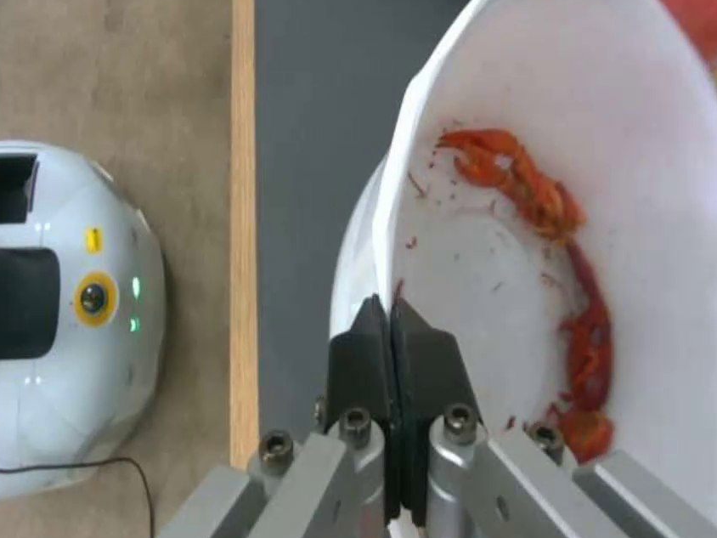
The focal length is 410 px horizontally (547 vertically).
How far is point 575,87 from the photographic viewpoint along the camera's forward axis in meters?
0.204

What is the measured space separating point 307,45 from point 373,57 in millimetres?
60

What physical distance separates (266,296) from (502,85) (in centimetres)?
21.6

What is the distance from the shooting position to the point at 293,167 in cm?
35.3

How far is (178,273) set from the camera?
1137 mm

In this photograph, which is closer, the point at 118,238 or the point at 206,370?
the point at 118,238

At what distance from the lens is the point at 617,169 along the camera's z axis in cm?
22.0

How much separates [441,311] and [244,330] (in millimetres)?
183

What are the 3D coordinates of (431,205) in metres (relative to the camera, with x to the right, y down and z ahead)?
(0.038, -0.025, 0.217)

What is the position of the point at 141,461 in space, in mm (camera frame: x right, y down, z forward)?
(-576, 382, 1065)

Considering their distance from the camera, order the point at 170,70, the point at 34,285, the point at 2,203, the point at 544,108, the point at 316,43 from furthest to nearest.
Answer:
the point at 170,70 > the point at 2,203 > the point at 34,285 > the point at 316,43 > the point at 544,108

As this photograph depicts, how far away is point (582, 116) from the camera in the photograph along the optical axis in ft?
0.697

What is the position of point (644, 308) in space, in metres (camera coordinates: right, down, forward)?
(0.157, 0.017, 0.225)

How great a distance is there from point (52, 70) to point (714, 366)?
1536mm

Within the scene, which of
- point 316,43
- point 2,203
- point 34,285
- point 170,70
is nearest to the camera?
point 316,43

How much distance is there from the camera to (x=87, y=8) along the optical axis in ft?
4.015

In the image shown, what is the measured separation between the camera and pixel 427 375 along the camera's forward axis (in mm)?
107

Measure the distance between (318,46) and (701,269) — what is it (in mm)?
303

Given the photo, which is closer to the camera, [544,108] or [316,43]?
[544,108]

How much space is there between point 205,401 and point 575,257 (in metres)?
1.051

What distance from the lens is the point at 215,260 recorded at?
115.0 cm

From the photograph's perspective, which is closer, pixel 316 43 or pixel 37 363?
pixel 316 43

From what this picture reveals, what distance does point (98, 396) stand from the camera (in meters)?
0.848
